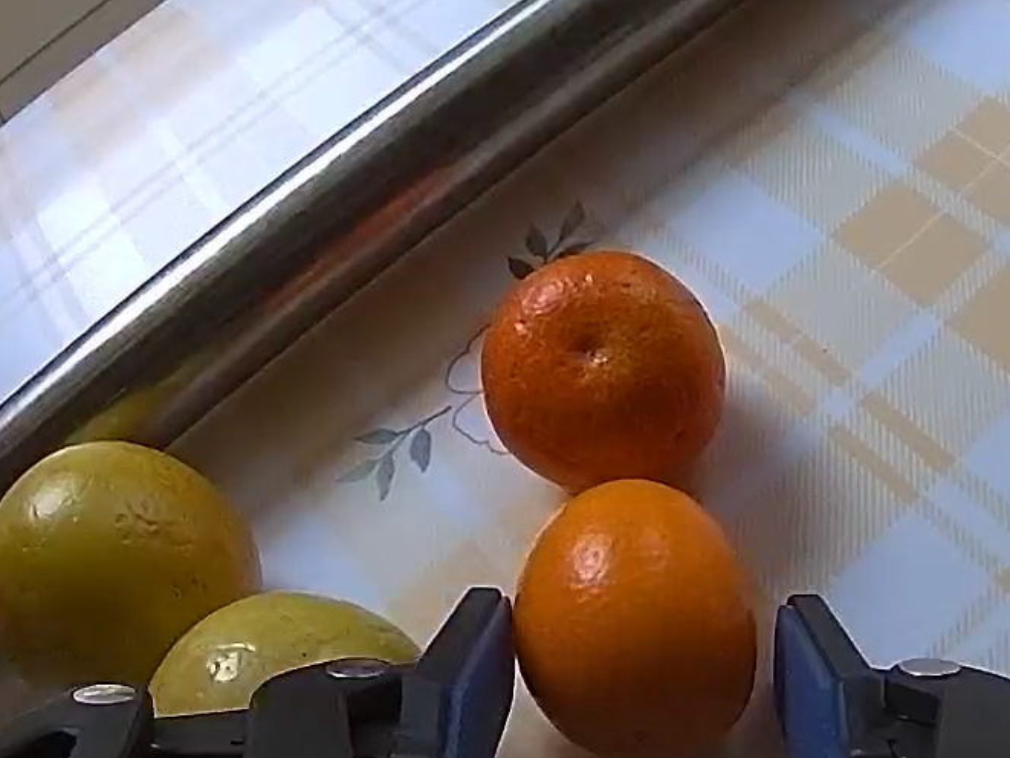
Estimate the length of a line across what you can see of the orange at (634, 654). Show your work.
Actual size ≈ 3.5 cm
Edge pixels: (634, 480), (634, 754)
Apparent size = 754 − 480 = 274 px
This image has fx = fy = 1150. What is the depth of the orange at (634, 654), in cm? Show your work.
Distance from the camera = focal length × actual size ÷ apparent size = 1150 × 3.5 ÷ 274 = 14.7 cm
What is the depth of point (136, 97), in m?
0.292
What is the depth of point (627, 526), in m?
0.141
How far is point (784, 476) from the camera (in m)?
0.191
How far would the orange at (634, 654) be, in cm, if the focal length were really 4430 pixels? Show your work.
Distance from the camera = focal length × actual size ÷ apparent size = 4430 × 3.5 ÷ 274 = 56.6 cm
